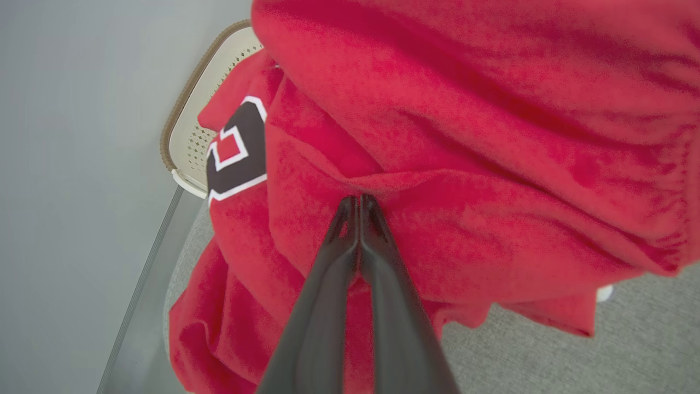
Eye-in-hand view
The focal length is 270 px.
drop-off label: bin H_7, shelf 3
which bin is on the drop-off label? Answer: The drop-off bin is H_7.
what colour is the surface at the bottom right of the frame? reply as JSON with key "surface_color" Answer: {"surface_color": "grey"}
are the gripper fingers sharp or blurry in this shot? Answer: a bit blurry
The spot at (161,179) is how far from the camera? Answer: Roughly 47.1cm
What's the z-distance of the spot at (636,328) from the camera? Answer: Roughly 11.8cm
The spot at (234,232) and the cream perforated basket near (188,136): distance? Answer: Roughly 44.4cm
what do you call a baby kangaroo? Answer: a joey
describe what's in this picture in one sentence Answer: A dark two-fingered gripper is at a bunched red cloth with a black and white patch, with a cream perforated basket partly visible behind it.
